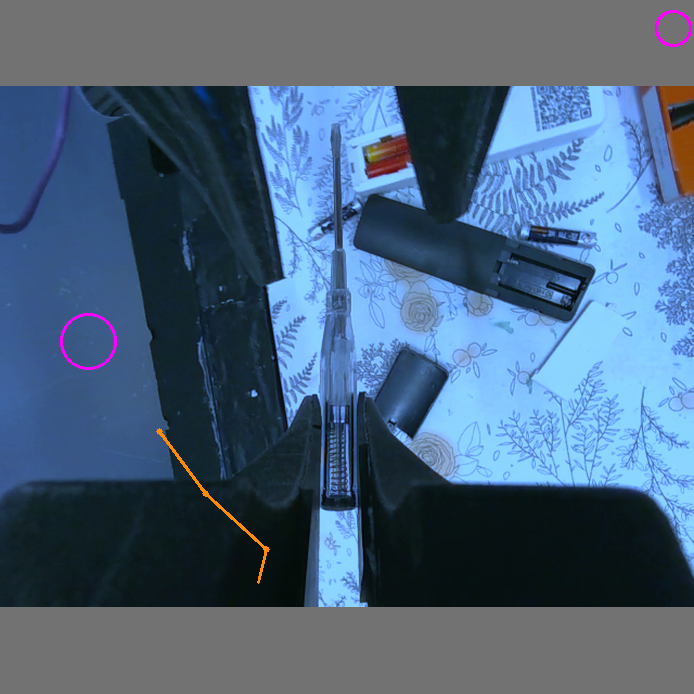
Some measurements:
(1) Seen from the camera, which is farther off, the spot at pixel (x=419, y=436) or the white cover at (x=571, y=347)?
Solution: The spot at pixel (x=419, y=436) is deeper.
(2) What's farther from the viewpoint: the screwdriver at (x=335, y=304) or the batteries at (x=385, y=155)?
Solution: The batteries is more distant.
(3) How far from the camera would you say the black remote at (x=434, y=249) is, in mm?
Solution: About 275 millimeters.
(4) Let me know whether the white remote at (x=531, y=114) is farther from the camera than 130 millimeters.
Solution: yes
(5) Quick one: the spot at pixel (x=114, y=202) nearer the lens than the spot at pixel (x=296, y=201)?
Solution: no
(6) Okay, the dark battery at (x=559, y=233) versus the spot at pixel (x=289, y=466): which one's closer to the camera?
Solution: It's the spot at pixel (x=289, y=466).
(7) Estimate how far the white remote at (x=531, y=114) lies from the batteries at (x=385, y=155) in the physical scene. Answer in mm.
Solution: It's about 87 millimeters.
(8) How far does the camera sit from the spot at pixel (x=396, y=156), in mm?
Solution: 269 millimeters, roughly.
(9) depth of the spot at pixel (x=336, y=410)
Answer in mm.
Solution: About 127 millimeters.
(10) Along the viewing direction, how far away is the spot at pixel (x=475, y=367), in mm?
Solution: Somewhere near 289 millimeters.
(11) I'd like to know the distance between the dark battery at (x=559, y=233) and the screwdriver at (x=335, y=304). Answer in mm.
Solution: The distance is about 180 millimeters.
